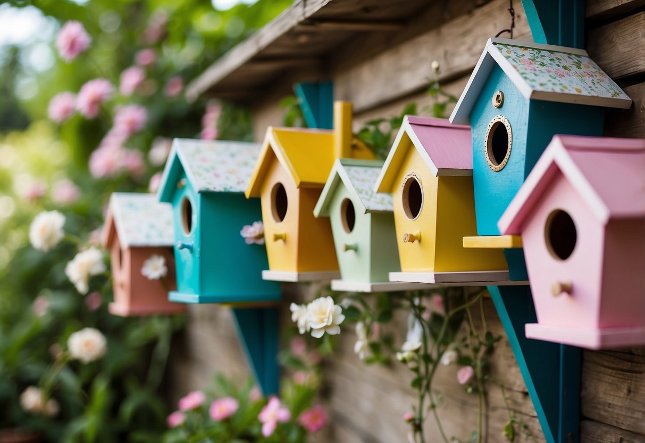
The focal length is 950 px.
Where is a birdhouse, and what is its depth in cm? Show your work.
Location: (526, 114)
Endpoints: (477, 232), (576, 49)
Size in the image = √((576 - 477)² + (232 - 49)²) = 208 px
True size ≈ 18.9 cm
Depth = focal length × true size / size in the image = 950 × 18.9 / 208 = 86.3 cm
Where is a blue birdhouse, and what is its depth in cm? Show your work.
Location: (215, 223)
Endpoints: (200, 140), (229, 301)
Size in the image = √((229 - 200)² + (301 - 140)²) = 164 px
True size ≈ 21.1 cm
Depth = focal length × true size / size in the image = 950 × 21.1 / 164 = 122.2 cm
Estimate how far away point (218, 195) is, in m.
1.212
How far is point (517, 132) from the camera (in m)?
0.859
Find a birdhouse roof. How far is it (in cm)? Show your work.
Location: (542, 76)
Endpoints: (472, 73), (630, 99)
Size in the image = √((630 - 472)² + (99 - 73)²) = 160 px
True size ≈ 14.7 cm
Depth = focal length × true size / size in the image = 950 × 14.7 / 160 = 87.3 cm
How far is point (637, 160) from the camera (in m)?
0.790
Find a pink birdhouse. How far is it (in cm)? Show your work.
Location: (140, 254)
Endpoints: (133, 194), (148, 314)
Size in the image = √((148 - 133)² + (314 - 194)²) = 121 px
True size ≈ 17.9 cm
Depth = focal length × true size / size in the image = 950 × 17.9 / 121 = 140.5 cm
